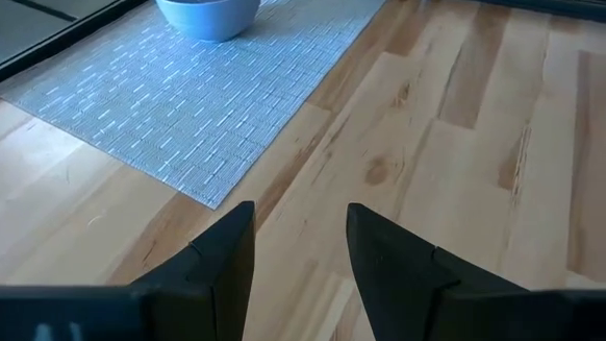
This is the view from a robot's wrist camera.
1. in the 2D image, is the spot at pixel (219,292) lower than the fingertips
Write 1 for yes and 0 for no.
1
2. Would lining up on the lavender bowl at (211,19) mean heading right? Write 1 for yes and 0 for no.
0
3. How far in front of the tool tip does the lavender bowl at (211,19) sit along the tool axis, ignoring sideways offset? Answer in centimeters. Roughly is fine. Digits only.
36
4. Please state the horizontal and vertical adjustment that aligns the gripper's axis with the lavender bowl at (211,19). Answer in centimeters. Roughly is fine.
left by 9 / up by 8
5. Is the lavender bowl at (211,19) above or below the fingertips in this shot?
above
